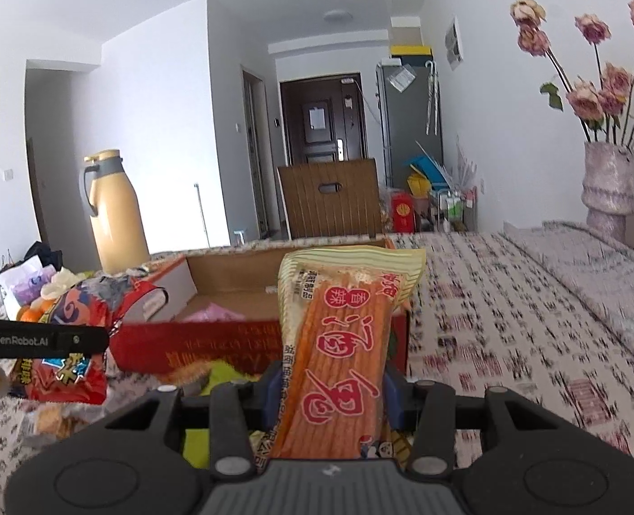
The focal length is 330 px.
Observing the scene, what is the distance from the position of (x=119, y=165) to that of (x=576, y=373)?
3.122 ft

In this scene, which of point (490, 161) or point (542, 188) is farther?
point (490, 161)

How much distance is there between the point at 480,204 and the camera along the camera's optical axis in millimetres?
1845

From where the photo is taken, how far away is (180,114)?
8.681ft

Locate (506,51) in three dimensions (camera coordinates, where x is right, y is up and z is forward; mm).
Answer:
(816, 949, 1108)

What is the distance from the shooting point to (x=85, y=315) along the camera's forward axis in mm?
207

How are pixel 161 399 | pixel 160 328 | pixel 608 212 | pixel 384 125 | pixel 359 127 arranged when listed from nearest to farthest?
pixel 161 399, pixel 160 328, pixel 608 212, pixel 384 125, pixel 359 127

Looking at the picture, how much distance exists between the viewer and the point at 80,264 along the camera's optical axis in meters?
3.33

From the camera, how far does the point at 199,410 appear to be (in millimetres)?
83

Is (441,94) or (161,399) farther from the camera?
(441,94)

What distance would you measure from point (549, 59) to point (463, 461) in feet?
4.01

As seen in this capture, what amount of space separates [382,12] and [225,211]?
2.92 m

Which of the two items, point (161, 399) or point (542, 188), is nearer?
point (161, 399)

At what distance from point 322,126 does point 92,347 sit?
15.884 ft

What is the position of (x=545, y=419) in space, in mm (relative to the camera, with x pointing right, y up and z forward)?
(55, -38, 60)

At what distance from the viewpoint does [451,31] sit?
1814mm

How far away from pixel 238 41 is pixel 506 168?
10.263 ft

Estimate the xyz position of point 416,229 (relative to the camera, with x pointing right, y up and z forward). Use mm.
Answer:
(626, 184, 2053)

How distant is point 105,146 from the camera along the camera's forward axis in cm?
282.4

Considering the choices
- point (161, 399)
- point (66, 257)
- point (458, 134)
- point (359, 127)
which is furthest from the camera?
point (359, 127)

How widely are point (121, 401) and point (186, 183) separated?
9.416 feet

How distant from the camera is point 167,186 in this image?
2.87 metres

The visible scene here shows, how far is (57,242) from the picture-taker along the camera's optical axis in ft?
10.75
